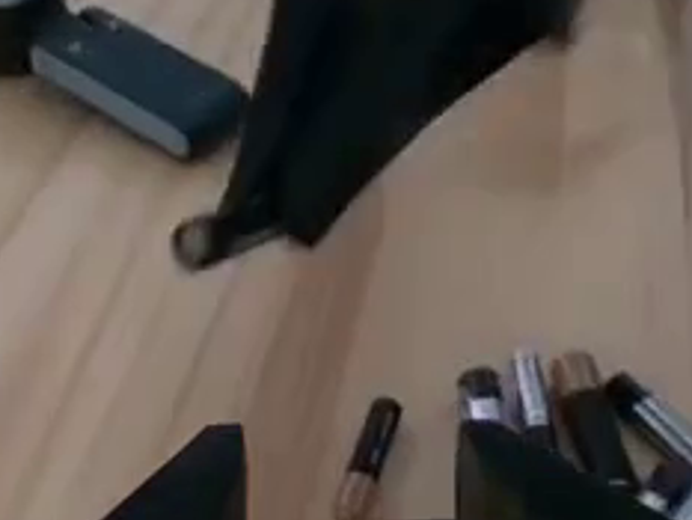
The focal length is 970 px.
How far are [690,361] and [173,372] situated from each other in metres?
0.171

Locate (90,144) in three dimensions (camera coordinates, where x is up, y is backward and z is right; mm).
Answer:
(51, -417, -113)

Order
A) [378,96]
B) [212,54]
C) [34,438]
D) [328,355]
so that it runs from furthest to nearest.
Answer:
1. [212,54]
2. [328,355]
3. [34,438]
4. [378,96]

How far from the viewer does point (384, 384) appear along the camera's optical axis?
0.319 m

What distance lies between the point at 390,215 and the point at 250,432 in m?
0.116

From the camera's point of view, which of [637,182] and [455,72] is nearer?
[455,72]

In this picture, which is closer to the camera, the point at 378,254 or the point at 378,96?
the point at 378,96

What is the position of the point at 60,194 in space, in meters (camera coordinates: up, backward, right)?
(0.027, -0.393, -0.119)

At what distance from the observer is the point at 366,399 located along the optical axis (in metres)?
0.313

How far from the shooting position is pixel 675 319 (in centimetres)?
34.0

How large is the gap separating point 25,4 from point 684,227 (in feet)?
0.970

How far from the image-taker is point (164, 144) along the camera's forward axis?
403 mm

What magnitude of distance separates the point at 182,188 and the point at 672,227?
19.0 centimetres

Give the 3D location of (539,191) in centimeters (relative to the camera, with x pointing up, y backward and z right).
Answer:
(2.7, -39.1, 7.5)

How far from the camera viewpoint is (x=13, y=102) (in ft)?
1.449

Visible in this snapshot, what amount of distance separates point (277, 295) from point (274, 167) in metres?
0.159

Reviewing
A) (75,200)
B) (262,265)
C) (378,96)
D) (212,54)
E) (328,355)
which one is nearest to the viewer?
(378,96)

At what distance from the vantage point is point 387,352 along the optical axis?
0.329 metres

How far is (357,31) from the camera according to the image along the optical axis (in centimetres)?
19.6

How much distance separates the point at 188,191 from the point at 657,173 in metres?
0.188

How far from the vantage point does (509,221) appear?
0.378m

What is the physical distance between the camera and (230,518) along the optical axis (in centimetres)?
8.5

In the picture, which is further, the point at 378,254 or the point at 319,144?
the point at 378,254
